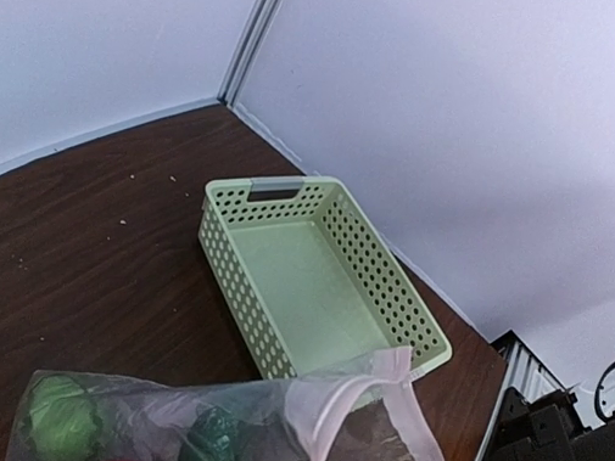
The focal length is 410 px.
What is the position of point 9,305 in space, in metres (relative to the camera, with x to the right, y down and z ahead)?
(-0.306, 0.070, 0.338)

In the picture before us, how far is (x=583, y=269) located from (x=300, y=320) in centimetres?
45.4

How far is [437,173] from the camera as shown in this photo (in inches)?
24.68

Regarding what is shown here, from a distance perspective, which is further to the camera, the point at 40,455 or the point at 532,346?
the point at 532,346

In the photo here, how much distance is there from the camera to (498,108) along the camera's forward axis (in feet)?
1.76

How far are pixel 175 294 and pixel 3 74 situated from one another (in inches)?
13.58

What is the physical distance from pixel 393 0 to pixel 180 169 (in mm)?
412

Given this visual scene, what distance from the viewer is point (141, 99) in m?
0.61

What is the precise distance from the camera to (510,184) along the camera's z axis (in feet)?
1.86

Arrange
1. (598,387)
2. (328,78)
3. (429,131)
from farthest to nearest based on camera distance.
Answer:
(328,78), (429,131), (598,387)

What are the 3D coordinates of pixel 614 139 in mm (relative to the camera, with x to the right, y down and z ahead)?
(428, -139, 456)

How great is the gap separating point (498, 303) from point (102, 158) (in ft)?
2.20

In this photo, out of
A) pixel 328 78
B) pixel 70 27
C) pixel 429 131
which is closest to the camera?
pixel 70 27

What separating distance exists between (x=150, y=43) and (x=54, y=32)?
0.17 meters

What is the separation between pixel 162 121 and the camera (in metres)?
0.64

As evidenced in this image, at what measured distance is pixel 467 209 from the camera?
622mm

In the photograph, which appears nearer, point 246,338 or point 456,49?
point 246,338

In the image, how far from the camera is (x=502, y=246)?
2.004ft

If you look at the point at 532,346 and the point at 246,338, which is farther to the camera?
the point at 532,346

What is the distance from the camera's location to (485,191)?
1.952 ft

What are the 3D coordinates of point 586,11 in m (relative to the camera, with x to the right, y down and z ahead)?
(0.370, -0.305, 0.412)

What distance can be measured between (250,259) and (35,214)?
10.97 inches

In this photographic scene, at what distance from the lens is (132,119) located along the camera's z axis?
2.009ft
